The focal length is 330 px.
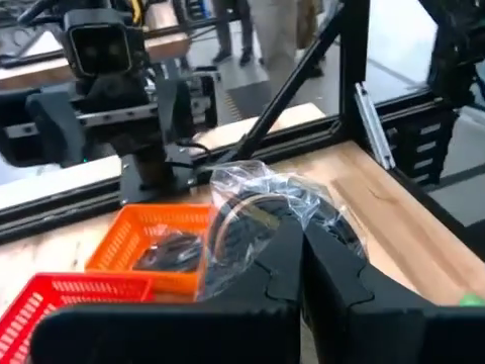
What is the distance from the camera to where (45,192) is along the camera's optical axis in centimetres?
86.2

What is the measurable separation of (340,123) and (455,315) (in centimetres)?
74.2

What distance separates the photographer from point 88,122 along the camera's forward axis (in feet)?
1.04

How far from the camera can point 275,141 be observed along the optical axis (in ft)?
2.59

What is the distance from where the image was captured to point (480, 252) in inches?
17.47

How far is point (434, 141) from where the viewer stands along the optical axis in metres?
0.81

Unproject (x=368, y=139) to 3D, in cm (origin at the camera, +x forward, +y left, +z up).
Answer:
(71.9, -28.5, 9.5)

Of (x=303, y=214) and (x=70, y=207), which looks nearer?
(x=303, y=214)

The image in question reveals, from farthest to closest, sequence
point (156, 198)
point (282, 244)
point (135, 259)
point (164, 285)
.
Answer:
point (156, 198) > point (135, 259) > point (164, 285) > point (282, 244)

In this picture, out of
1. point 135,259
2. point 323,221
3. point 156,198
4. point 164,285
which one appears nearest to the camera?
point 323,221

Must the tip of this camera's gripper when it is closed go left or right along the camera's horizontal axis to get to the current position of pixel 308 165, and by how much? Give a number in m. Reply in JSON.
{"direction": "right", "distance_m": 0.130}

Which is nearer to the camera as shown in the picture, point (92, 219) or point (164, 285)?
point (164, 285)

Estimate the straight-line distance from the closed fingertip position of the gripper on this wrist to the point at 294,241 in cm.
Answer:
2.3

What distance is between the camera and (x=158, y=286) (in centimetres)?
46.0

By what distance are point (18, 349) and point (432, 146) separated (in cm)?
91.9

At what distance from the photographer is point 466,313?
0.106 feet

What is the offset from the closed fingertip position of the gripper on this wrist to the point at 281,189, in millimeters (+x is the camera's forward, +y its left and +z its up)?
(16, 5, 17)

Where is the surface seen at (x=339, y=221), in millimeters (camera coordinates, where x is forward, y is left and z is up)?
(109, -33, -14)

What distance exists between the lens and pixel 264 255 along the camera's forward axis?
7.8 cm

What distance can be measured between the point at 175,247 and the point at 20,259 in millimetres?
335

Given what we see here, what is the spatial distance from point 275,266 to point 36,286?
52.3cm

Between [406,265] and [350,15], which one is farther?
[350,15]

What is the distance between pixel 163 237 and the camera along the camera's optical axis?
0.59 meters

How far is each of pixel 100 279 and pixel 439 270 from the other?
0.48 m

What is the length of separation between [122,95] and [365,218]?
433mm

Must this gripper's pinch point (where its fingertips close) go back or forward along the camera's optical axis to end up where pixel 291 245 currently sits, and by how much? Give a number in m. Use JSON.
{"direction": "back", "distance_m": 0.025}

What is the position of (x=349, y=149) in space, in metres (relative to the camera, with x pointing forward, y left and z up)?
(0.767, -0.256, 0.079)
